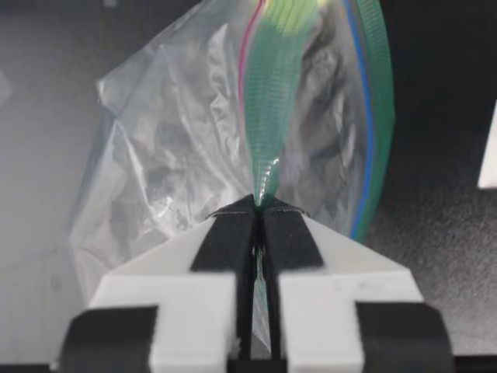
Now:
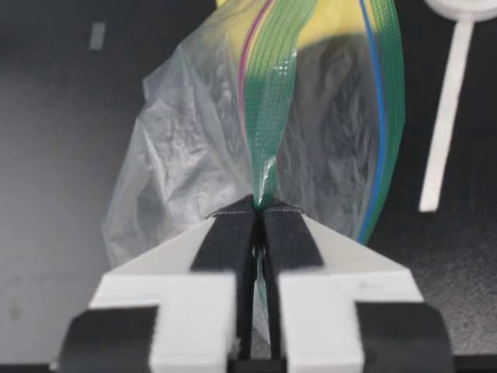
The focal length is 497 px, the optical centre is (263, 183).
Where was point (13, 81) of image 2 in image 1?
[29, 45]
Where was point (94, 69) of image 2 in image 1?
[110, 29]
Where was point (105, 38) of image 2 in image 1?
out of view
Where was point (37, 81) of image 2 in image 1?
[53, 45]
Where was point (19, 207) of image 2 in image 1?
[48, 180]
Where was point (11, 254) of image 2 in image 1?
[46, 228]
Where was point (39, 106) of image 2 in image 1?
[57, 72]
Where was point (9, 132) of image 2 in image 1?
[31, 101]
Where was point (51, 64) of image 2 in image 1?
[65, 24]
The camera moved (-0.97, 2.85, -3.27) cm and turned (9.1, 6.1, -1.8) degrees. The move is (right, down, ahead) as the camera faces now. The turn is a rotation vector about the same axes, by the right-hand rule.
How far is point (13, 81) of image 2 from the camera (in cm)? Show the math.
In image 1: (29, 45)
Lens distortion: small
Without the rotation = (29, 45) rotated by (-9.1, -6.1, 1.8) degrees = (-27, 114)
Shift in x = -27 - 13 = -40 px
Pixels from centre = -27 - 263 = -290 px
Depth = (focal length * move right - pixels from centre * move ahead) / shift = (497 * (-0.97) - (-290) * (-3.27)) / (-40) = (-482.09 - 948.3) / (-40) = -1430.39 / (-40) = 35.8 cm
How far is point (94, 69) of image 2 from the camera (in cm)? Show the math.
In image 1: (110, 29)
Lens distortion: small
Without the rotation = (110, 29) rotated by (-9.1, -6.1, 1.8) degrees = (61, 103)
Shift in y = 103 - 69 = 34 px
Pixels from centre = 103 - 183 = -80 px
Depth = (focal length * move down - pixels from centre * move ahead) / shift = (497 * 2.85 - (-80) * (-3.27)) / 34 = (1416.45 - 261.6) / 34 = 1154.85 / 34 = 34.0 cm
